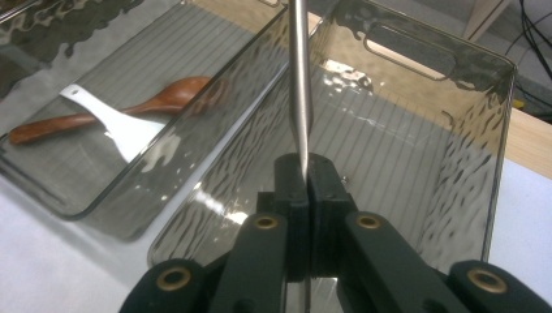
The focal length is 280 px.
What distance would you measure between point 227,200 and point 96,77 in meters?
0.18

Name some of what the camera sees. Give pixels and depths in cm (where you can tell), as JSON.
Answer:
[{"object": "utensil", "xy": [300, 78]}, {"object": "wooden spoon", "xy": [129, 108], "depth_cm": 24.7}]

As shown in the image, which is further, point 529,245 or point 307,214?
point 529,245

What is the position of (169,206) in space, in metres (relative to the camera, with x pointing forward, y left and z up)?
(0.221, 0.083, -0.039)

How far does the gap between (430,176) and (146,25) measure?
0.32 metres

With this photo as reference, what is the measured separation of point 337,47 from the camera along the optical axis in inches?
11.50

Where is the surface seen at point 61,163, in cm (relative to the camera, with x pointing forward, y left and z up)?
(22.9, 17.5, -0.6)

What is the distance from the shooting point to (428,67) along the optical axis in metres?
0.26

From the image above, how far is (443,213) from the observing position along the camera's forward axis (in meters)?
0.21

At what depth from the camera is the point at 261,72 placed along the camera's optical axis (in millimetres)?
252

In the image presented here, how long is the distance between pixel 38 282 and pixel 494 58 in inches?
14.91

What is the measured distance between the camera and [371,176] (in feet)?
0.82

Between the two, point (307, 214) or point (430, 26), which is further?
point (430, 26)

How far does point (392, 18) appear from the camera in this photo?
247 mm

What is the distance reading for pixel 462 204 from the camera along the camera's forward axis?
0.19 m

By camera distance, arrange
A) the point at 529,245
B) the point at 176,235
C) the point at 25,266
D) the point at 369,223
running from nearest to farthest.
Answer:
the point at 369,223
the point at 176,235
the point at 25,266
the point at 529,245

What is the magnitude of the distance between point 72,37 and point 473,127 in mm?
352

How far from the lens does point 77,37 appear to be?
0.25 m
